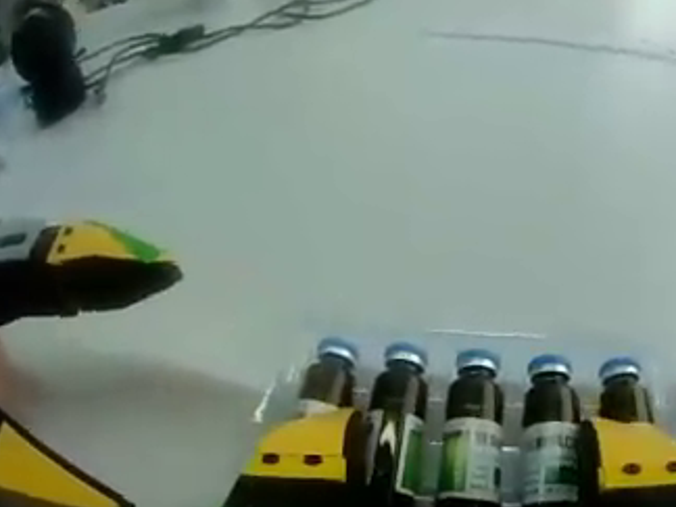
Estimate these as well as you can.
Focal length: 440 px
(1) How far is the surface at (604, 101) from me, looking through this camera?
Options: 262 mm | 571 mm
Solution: 262 mm
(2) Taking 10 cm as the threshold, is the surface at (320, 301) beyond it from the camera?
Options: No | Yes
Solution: Yes
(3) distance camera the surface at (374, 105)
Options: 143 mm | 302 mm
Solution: 302 mm
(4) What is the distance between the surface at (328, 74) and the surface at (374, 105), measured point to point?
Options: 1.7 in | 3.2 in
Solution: 3.2 in
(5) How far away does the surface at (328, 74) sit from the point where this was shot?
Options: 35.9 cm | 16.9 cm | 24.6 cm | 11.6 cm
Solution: 35.9 cm
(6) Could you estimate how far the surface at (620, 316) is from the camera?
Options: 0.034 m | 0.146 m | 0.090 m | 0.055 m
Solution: 0.146 m
